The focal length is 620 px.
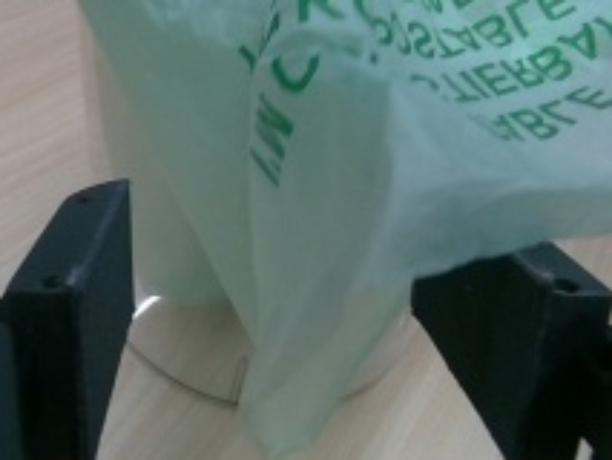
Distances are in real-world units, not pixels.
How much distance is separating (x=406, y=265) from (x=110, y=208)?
0.04 meters

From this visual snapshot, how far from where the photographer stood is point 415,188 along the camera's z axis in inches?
3.10

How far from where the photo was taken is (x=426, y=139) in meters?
0.08

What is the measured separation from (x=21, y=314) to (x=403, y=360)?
0.713ft

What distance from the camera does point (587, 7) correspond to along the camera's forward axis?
93mm

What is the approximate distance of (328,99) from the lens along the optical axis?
3.25 inches

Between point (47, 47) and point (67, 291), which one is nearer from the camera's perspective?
point (67, 291)

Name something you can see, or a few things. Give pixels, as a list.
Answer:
- bag (303, 389)

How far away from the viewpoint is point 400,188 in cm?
7.8

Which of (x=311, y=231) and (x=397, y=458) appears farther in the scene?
(x=397, y=458)

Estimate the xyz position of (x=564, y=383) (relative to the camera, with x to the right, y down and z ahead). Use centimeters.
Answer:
(3.0, 1.8, 7.9)

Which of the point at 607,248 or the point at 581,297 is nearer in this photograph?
the point at 581,297

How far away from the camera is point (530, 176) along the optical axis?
3.22 inches

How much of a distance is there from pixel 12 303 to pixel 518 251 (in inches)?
2.47

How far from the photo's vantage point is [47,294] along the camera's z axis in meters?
0.07

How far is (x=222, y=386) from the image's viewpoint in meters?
0.24

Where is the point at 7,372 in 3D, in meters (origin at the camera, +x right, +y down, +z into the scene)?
(-0.029, 0.014, 0.058)
